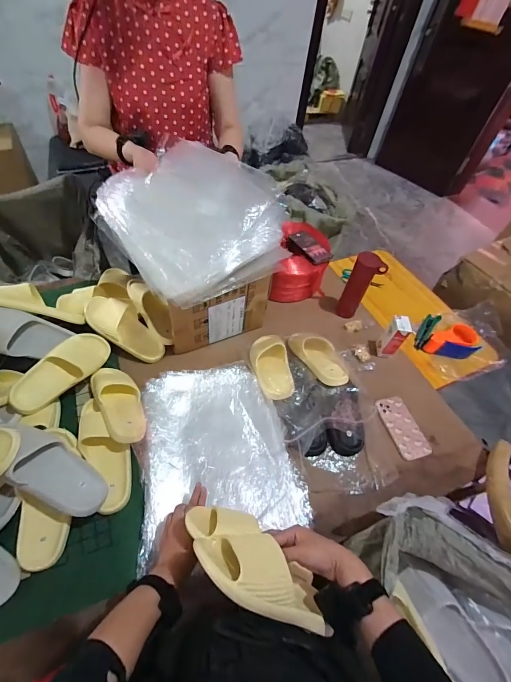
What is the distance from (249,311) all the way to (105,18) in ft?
2.565

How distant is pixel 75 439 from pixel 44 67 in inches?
86.75

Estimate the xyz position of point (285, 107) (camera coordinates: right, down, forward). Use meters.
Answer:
(0.200, -1.642, 2.326)

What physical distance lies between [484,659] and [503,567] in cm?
15.5

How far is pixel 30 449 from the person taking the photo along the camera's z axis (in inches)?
23.77

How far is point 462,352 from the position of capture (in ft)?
3.196

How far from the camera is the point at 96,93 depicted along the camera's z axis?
0.845 meters

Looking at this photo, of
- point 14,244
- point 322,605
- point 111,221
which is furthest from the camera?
point 14,244

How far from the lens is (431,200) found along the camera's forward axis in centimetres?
242.4

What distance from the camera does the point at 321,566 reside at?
468mm

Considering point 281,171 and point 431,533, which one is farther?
point 281,171

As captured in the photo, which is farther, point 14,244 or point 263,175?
point 14,244

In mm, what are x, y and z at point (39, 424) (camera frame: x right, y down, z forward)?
(-485, 187, 688)

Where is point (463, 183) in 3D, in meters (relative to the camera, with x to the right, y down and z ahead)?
(1.431, -1.088, 2.338)

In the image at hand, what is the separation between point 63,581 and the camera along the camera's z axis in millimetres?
571

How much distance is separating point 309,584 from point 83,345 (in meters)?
0.699

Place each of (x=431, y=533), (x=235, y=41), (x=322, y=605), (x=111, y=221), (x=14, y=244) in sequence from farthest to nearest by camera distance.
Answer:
(x=14, y=244) > (x=235, y=41) > (x=111, y=221) > (x=431, y=533) > (x=322, y=605)

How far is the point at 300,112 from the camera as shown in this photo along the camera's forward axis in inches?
92.59

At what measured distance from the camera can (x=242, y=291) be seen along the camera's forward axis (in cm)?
81.8

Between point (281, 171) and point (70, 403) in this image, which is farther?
point (281, 171)

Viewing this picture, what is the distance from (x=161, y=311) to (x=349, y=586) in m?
0.735

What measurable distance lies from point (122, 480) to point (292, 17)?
8.526ft

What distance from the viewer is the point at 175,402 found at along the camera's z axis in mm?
780
